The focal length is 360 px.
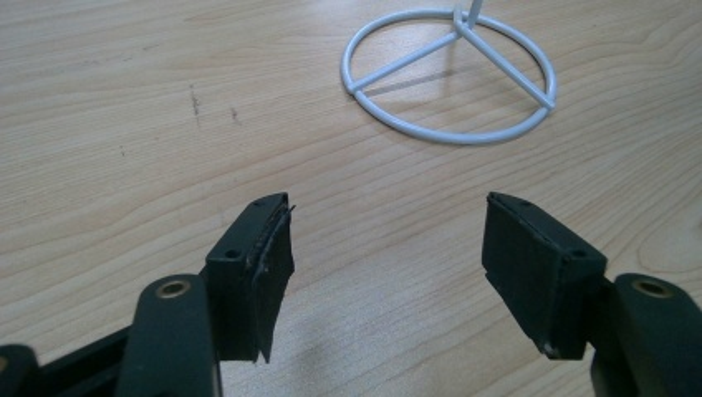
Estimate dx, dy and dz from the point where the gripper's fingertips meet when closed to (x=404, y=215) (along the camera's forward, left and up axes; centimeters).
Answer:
(6.0, -1.6, -0.1)

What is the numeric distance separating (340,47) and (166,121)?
12.4 cm

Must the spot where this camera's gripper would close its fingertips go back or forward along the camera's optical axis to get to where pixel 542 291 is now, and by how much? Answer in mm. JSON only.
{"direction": "back", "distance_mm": 38}

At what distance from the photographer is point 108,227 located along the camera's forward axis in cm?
17.0

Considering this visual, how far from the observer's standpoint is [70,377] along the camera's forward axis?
0.189 ft

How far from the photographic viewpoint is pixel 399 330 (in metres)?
0.14

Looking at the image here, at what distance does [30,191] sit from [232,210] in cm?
10.6

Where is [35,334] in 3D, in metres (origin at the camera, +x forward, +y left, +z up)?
(0.142, 0.126, -0.054)

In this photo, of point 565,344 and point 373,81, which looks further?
point 373,81

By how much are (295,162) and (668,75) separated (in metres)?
0.25

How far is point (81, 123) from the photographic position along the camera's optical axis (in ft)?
0.68

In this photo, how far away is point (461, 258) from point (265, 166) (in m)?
0.11

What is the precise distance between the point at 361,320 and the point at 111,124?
0.18 meters

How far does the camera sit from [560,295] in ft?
0.23

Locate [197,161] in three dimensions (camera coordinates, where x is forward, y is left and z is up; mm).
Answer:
(192, 82, 20)

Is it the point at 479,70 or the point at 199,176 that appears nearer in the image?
the point at 199,176

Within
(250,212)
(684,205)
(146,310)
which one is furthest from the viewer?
(684,205)

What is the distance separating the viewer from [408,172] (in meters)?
0.19

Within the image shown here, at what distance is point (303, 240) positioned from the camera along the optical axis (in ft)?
0.54

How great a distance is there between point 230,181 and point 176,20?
0.550ft

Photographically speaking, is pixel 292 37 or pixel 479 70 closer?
pixel 479 70

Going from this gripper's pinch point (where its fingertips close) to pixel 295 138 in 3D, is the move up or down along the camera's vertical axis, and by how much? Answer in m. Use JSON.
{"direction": "up", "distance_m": 0.042}

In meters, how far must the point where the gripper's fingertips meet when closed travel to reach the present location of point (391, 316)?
0.05

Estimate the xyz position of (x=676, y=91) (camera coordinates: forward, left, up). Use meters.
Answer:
(0.224, -0.204, 0.067)

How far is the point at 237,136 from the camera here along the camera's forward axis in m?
0.20

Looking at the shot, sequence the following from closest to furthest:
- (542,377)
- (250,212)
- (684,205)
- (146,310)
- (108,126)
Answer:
(146,310)
(250,212)
(542,377)
(684,205)
(108,126)

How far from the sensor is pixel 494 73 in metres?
0.23
